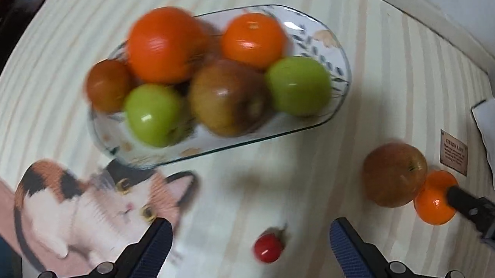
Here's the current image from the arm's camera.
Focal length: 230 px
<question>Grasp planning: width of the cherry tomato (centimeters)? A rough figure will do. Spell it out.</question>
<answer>three centimetres</answer>
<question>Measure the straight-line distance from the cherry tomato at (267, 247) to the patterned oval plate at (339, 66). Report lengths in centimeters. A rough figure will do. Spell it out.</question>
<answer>nineteen centimetres</answer>
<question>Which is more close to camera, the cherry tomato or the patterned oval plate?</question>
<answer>the cherry tomato</answer>
